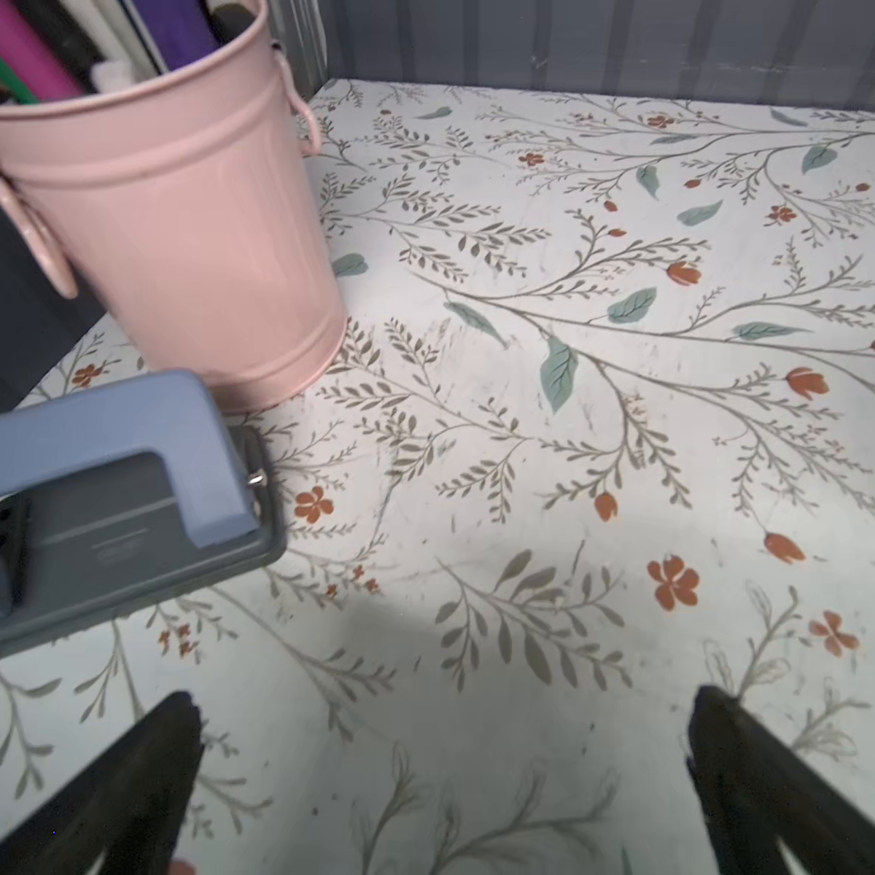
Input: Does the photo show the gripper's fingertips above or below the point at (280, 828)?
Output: Above
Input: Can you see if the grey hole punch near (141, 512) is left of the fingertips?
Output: Yes
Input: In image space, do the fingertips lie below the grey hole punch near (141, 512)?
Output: Yes
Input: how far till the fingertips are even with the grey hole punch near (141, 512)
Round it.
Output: 8 cm
